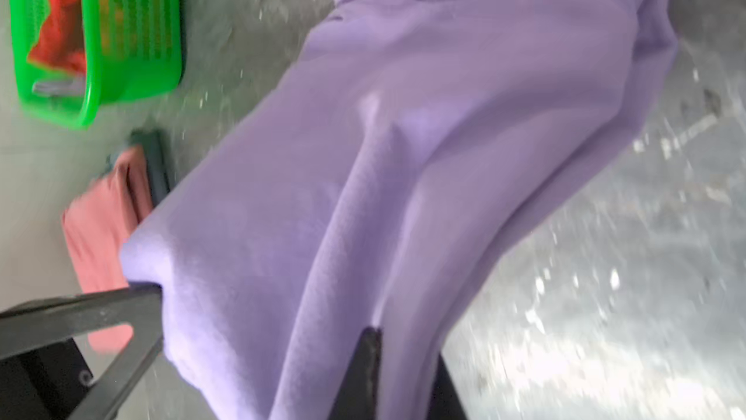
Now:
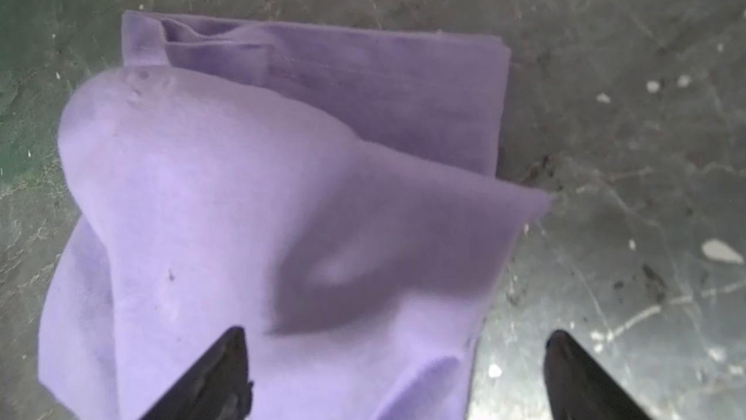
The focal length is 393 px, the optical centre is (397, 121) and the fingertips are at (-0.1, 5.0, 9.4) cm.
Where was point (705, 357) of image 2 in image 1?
out of view
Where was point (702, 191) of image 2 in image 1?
out of view
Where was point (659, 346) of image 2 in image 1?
[714, 145]
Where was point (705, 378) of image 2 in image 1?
out of view
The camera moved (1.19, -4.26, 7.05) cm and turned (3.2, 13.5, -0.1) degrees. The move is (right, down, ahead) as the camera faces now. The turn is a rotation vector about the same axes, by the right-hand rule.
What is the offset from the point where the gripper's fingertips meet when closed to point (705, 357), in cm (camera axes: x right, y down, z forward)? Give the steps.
Same point in image 1: out of view, so can't triangulate
Estimated depth ≈ 11.1 cm
Right of the camera ≈ 8.8 cm
Down from the camera ≈ 6.2 cm
From the fingertips = (right, down, depth) − fingertips = (8.8, 6.2, 11.1) − (-0.1, 5.0, 9.4) = (8.9, 1.2, 1.7) cm
Would the fingertips close on that exact spot? no
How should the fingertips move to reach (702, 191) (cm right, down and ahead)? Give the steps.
Same point in image 1: out of view, so can't triangulate
Estimated depth ≈ 11.1 cm
Right of the camera = (x − centre x) × depth ÷ focal length = (702 − 397) × 11.1 ÷ 393 = 8.6 cm
Down from the camera = (y − centre y) × depth ÷ focal length = (191 − 121) × 11.1 ÷ 393 = 2.0 cm
From the fingertips = (right, down, depth) − fingertips = (8.6, 2.0, 11.1) − (-0.1, 5.0, 9.4) = (8.7, -3.0, 1.7) cm
Would the fingertips close on that exact spot? no
